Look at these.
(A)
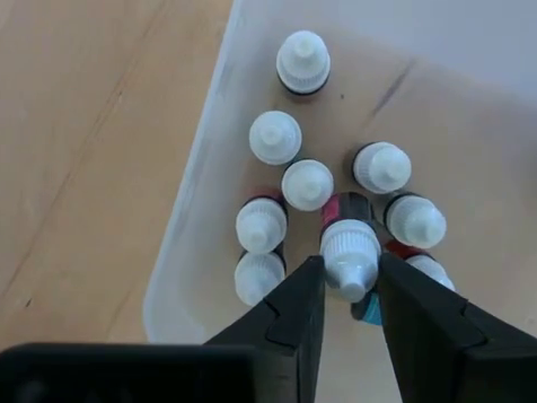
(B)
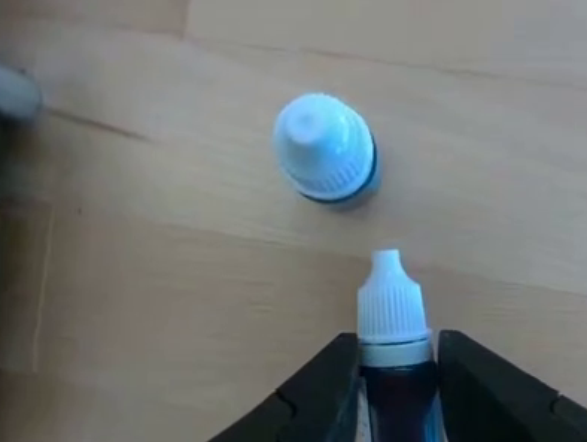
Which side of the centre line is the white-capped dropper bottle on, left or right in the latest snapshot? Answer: right
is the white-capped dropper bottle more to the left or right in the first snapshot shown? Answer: right
